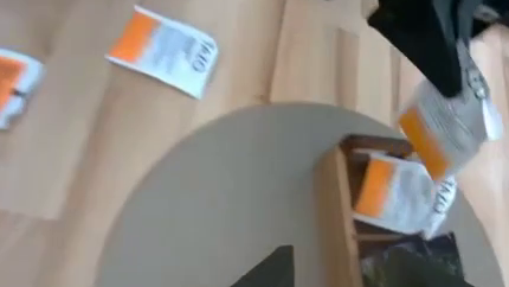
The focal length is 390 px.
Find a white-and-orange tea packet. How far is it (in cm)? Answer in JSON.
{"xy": [161, 48], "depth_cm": 34.1}
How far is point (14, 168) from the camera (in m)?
0.27
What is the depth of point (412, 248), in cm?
29.3
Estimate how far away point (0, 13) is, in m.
0.30
